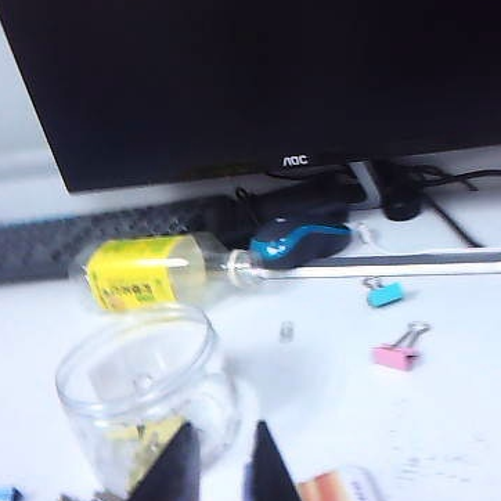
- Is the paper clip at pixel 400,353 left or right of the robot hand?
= right
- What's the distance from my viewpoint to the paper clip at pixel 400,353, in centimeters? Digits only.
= 41
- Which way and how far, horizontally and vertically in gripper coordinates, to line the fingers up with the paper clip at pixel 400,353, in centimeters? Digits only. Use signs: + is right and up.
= [8, -22]
